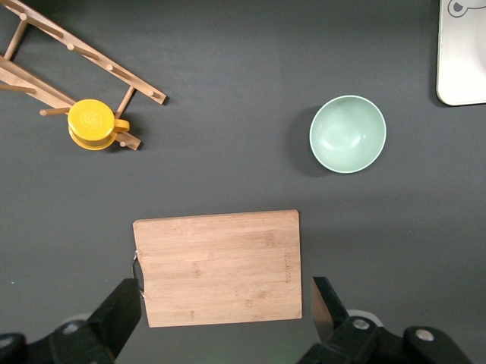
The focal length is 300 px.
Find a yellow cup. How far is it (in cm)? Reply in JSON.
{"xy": [93, 127], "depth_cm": 45.9}
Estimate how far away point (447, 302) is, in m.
0.633
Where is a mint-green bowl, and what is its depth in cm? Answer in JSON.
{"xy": [348, 128], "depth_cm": 55.2}
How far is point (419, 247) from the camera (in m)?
0.609
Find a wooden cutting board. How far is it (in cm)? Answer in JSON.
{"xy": [215, 268], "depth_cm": 60.4}
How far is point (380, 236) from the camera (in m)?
0.605
